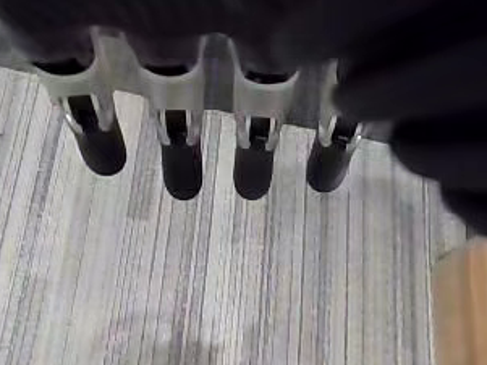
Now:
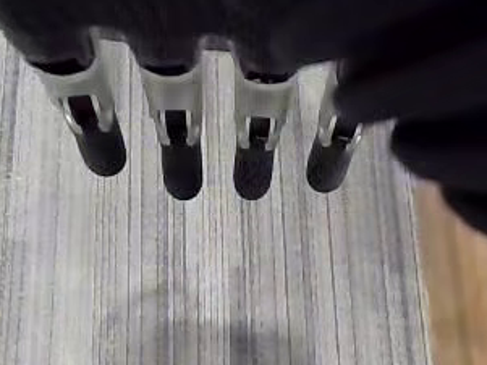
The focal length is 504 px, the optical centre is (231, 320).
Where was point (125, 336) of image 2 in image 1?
out of view
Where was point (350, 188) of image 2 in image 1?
[369, 261]
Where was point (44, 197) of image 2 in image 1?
[71, 239]
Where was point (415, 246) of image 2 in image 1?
[428, 324]
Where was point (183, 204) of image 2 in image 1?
[205, 259]
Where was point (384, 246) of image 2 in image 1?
[398, 321]
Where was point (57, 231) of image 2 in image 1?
[79, 273]
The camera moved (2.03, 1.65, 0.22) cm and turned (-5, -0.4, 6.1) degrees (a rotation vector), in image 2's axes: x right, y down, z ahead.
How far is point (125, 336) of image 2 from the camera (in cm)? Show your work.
In image 1: out of view, so can't triangulate
Estimated depth ~ 58.0 cm
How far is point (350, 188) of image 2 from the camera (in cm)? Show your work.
In image 1: (369, 261)
Lens distortion: small
Corrected for the turn = (369, 261) rotated by (5, 0.4, -6.1) degrees = (365, 201)
Parallax in x = 365 - 350 = 15 px
Pixels from centre = 365 - 231 = 134 px
Depth = (focal length * move right - pixels from centre * move ahead) / parallax = (504 * 2.03 - 134 * 0.22) / 15 = (1023.12 - 29.48) / 15 = 993.64 / 15 = 66.2 cm
